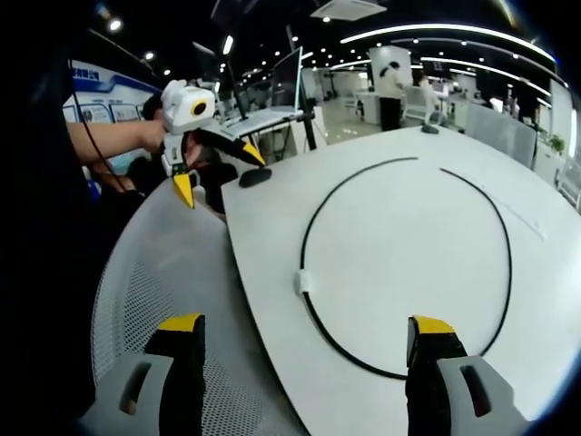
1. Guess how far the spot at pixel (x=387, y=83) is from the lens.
238.6 cm
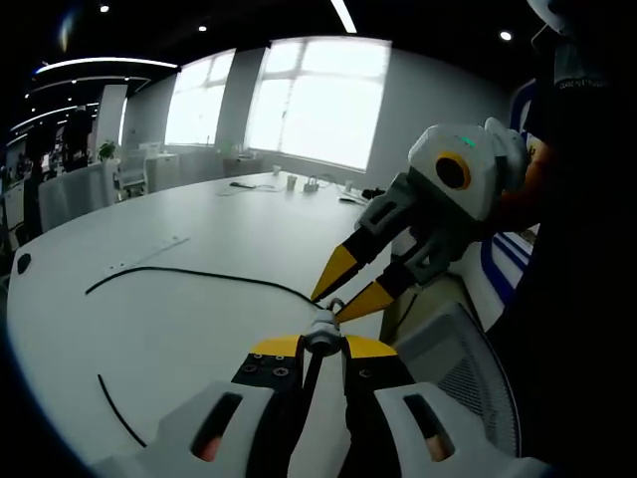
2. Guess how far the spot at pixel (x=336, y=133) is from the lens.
229.9 cm
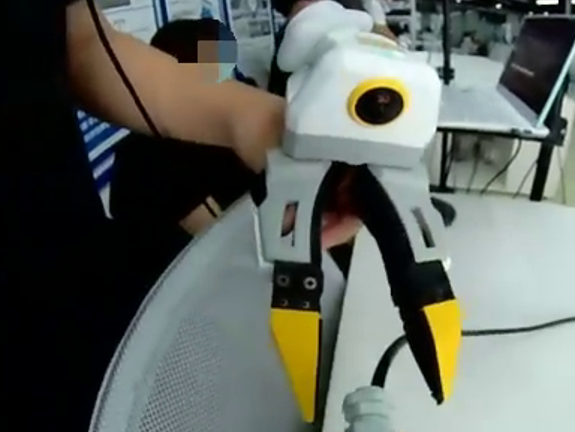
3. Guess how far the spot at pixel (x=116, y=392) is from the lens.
17.3 cm
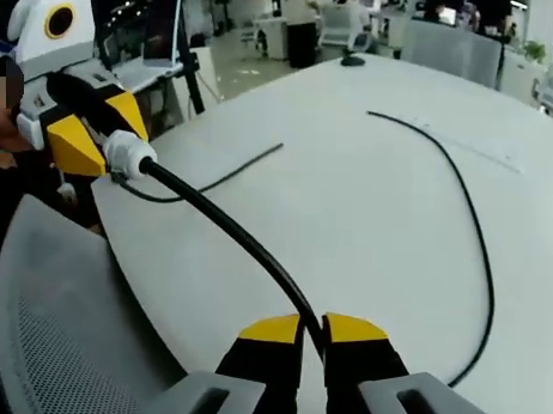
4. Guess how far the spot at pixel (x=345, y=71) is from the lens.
78.5 cm
